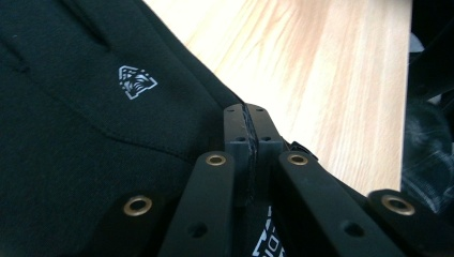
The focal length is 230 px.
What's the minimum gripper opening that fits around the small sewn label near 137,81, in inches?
0.5 inches.
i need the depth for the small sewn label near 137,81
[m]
0.101 meters.
